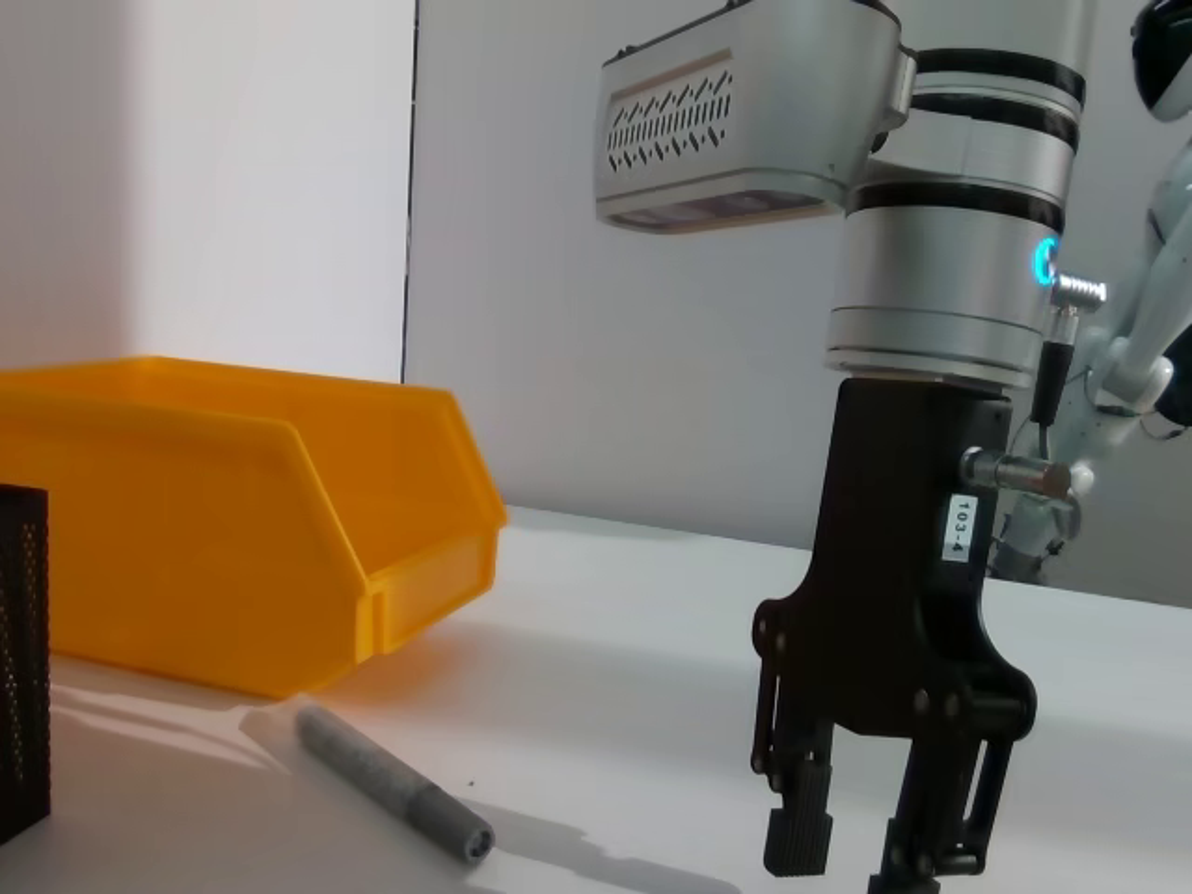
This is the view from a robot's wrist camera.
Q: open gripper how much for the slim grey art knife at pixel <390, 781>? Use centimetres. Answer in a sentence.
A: The physical width of the slim grey art knife at pixel <390, 781> comes out to 1.6 centimetres.
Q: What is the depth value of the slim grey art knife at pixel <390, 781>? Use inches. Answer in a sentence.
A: In camera coordinates, the slim grey art knife at pixel <390, 781> has a depth of 15.3 inches.
